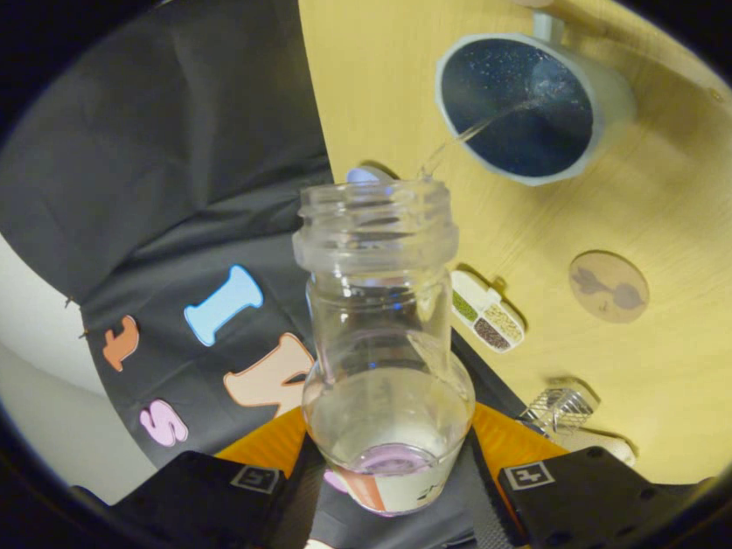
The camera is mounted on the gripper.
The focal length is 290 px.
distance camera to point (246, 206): 100.5 cm
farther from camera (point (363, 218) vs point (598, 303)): point (598, 303)
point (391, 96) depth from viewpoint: 33.9 cm
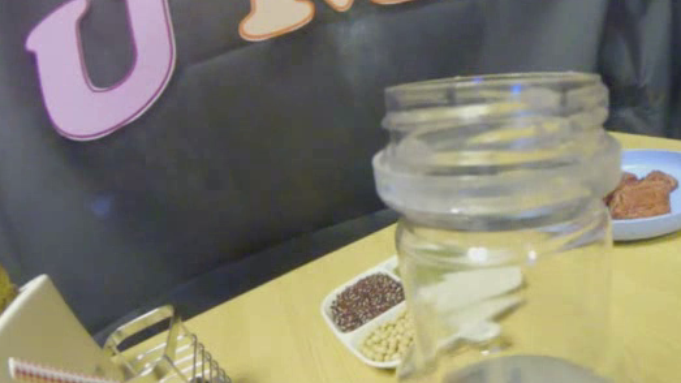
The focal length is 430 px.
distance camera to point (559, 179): 6.7 cm
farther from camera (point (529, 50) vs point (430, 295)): point (529, 50)
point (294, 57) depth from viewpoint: 61.0 cm
